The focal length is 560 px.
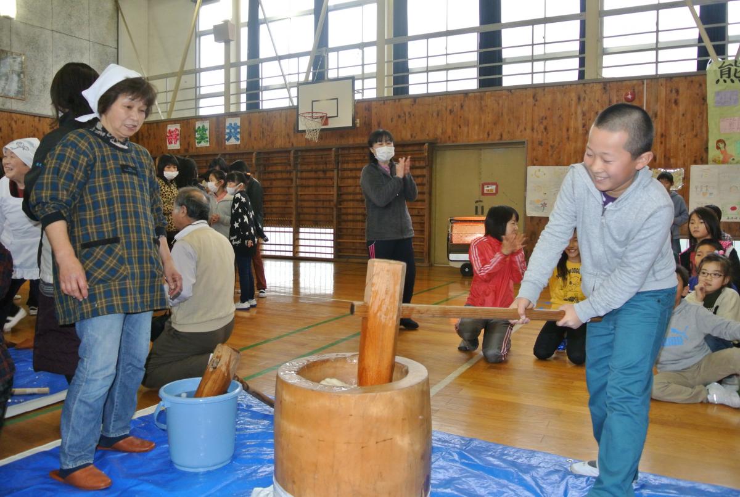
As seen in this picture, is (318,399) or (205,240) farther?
(205,240)

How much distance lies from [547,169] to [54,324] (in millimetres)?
7725

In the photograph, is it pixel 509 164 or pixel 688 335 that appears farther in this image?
pixel 509 164

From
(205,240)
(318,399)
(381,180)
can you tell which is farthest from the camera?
(381,180)

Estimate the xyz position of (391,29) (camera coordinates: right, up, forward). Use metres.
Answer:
(0.41, 4.14, 10.62)

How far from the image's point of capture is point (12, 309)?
4785 millimetres

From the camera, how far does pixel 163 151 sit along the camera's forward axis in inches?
507

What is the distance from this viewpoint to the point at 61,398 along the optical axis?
3018mm

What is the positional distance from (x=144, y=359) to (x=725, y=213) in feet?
26.6

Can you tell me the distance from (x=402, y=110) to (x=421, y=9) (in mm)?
2086

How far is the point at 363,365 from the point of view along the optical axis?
1.51 meters

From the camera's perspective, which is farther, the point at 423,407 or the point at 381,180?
the point at 381,180

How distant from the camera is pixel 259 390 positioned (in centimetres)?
318

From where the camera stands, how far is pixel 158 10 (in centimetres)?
1358

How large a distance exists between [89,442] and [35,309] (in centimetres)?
382

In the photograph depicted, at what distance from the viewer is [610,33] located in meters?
8.96

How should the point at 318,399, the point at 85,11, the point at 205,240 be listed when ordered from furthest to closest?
1. the point at 85,11
2. the point at 205,240
3. the point at 318,399

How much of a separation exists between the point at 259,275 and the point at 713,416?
471 cm

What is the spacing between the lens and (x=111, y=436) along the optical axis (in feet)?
7.64

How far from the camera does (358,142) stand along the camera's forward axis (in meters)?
10.5

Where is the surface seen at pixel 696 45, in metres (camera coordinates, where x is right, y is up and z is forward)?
(4.60, 2.86, 7.90)

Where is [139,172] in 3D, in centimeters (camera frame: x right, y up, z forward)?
(-91, 30, 220)

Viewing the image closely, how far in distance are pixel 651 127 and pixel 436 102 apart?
825 cm
